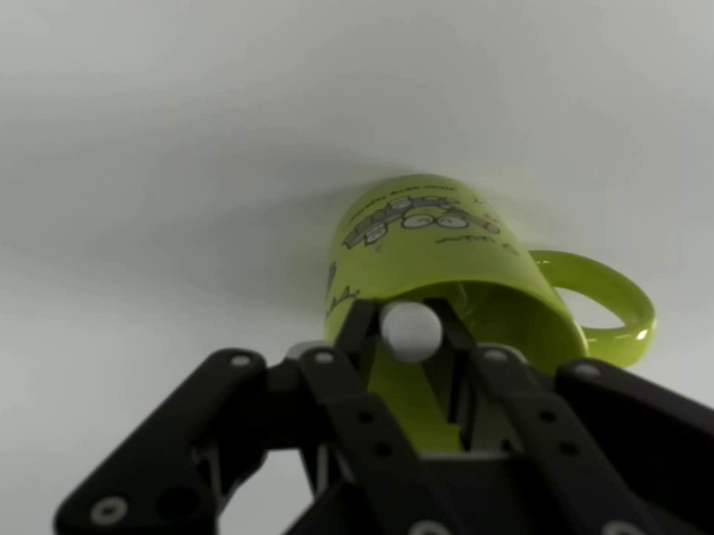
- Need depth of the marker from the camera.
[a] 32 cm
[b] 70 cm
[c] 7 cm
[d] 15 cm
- d
